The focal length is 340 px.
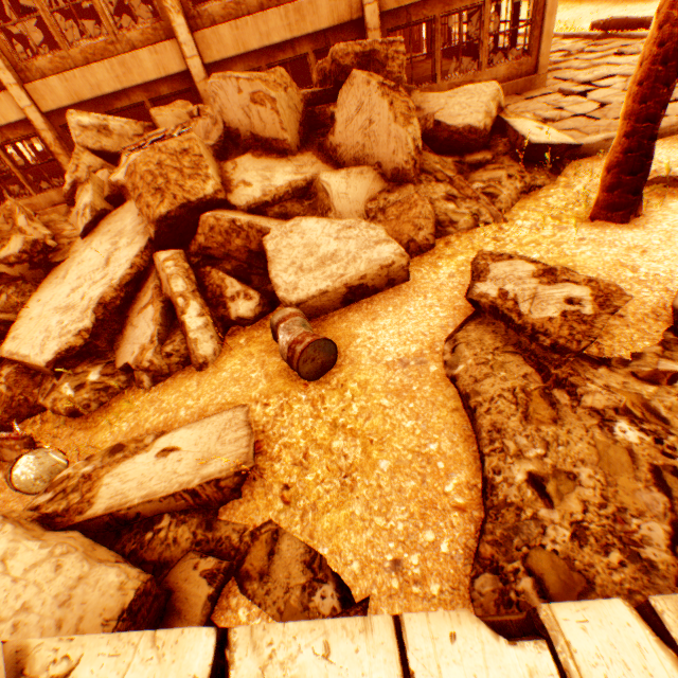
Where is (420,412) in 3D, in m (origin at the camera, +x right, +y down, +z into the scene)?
(0.80, 0.72, 3.34)

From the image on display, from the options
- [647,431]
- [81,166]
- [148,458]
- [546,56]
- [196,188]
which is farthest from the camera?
[546,56]

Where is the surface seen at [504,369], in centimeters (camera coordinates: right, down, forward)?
(157, 29, 321)

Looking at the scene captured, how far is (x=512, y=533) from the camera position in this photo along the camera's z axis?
238 centimetres

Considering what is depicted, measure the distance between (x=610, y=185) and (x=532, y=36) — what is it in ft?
28.5

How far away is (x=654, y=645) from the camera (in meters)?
1.28

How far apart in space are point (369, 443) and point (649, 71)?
220 inches

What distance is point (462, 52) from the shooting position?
584 inches

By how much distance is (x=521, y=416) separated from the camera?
284cm

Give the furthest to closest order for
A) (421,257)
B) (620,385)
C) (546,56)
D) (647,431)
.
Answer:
(546,56)
(421,257)
(620,385)
(647,431)

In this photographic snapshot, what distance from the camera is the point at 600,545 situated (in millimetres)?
2156

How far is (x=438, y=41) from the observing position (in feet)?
32.0

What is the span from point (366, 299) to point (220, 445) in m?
2.67

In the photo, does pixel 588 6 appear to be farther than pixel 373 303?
Yes

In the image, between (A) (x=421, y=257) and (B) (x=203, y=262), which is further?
(B) (x=203, y=262)

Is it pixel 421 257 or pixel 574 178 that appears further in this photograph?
pixel 574 178

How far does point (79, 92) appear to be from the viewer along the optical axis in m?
9.66

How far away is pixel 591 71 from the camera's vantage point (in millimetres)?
10719

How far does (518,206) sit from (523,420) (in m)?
4.80

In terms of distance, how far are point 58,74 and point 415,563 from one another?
557 inches

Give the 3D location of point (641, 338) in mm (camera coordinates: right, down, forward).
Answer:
(2919, -5, 3271)

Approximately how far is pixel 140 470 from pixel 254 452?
1.19 meters

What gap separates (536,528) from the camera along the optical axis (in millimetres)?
2340
